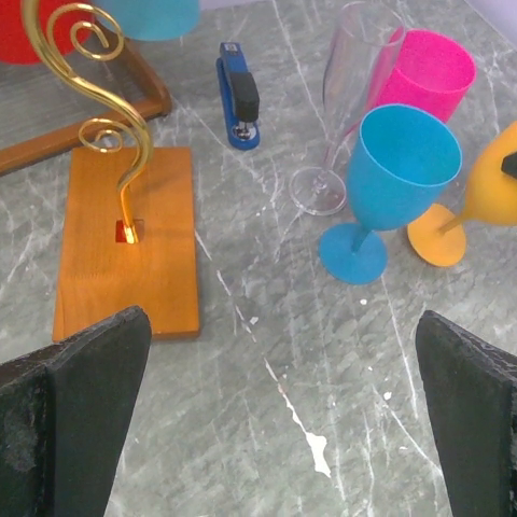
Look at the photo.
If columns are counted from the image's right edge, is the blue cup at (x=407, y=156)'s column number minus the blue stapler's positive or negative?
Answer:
negative
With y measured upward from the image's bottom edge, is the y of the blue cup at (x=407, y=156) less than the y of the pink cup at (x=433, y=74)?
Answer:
yes
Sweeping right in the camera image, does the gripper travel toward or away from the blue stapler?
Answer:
away from
